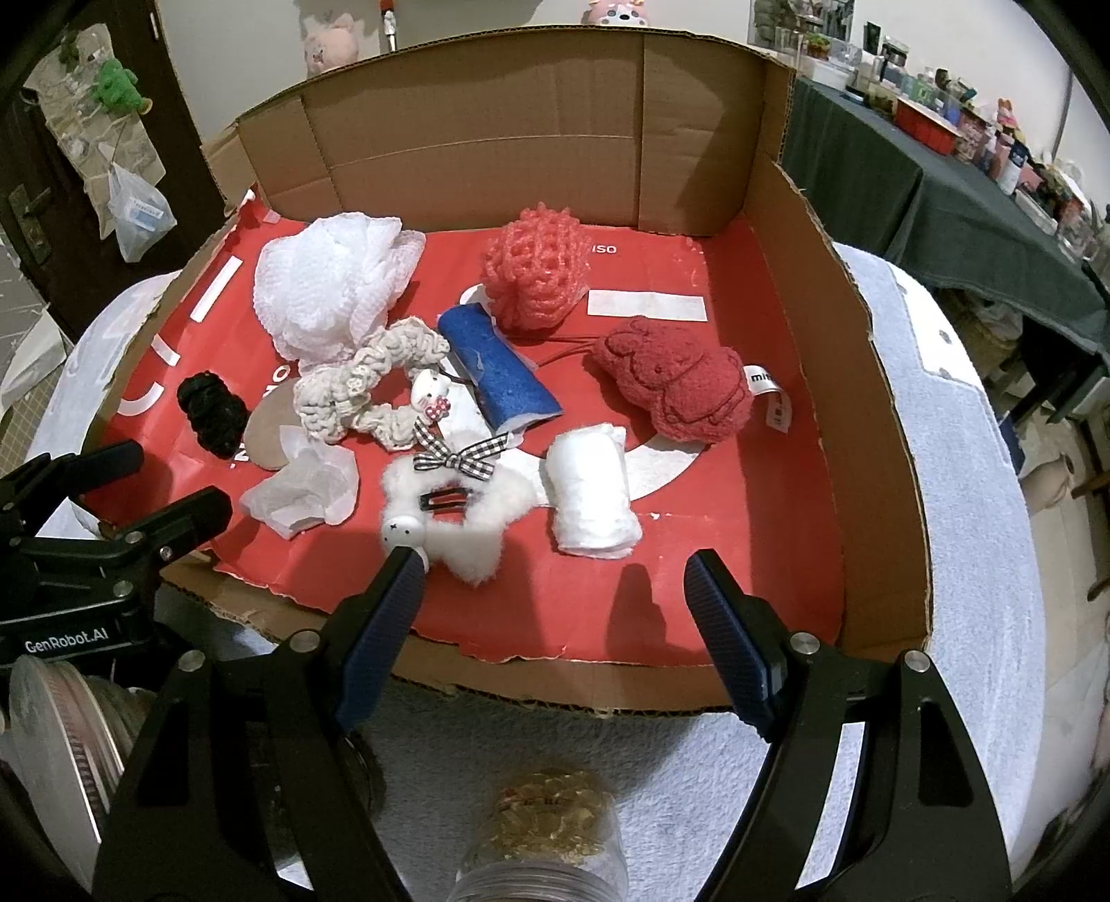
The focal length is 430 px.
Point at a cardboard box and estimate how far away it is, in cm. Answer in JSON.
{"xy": [456, 132], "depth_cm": 20.8}
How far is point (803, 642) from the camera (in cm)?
6.8
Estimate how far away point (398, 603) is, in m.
0.09
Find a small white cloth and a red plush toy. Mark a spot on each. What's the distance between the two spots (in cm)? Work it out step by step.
Small white cloth: pixel (595, 521), depth ≈ 14.2 cm
Red plush toy: pixel (695, 393), depth ≈ 15.3 cm
Difference across the image ≈ 5.9 cm
Depth difference = 15.3 − 14.2 = 1.1 cm
Straight-line distance = √(difference across the image² + depth difference²) = √(5.9² + 1.1²) = 6.0 cm
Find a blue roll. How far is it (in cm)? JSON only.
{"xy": [514, 399], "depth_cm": 17.0}
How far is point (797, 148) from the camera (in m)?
0.70
